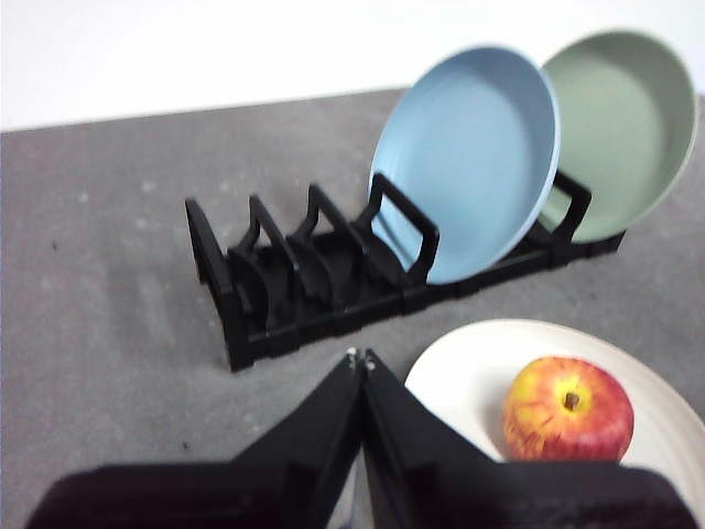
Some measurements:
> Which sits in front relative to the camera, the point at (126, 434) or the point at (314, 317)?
the point at (126, 434)
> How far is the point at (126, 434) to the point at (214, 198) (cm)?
29.1 centimetres
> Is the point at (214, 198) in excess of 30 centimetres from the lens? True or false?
true
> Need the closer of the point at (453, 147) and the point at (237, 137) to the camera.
the point at (453, 147)
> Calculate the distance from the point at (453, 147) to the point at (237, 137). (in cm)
33.2 centimetres
